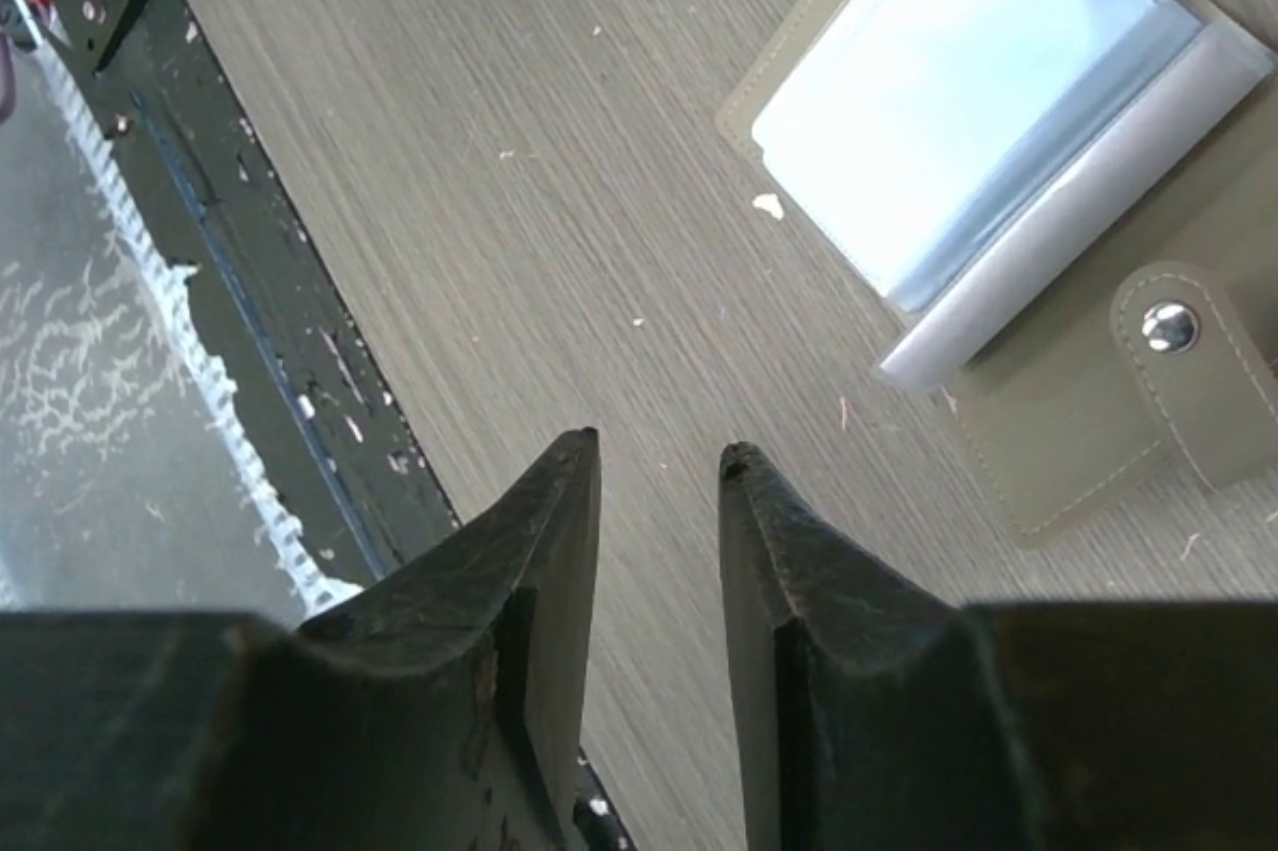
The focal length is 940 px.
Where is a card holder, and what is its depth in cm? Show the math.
Pixel: (1119, 210)
Opposite edges: (914, 388), (1219, 14)
Apparent size = sqrt((1219 - 914)^2 + (388 - 14)^2) = 483 px
True size: about 10.7 cm
Depth = focal length * true size / apparent size = 940 * 10.7 / 483 = 20.8 cm
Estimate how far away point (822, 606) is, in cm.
8.0
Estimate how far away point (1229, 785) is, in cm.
3.0
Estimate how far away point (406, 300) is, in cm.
37.4
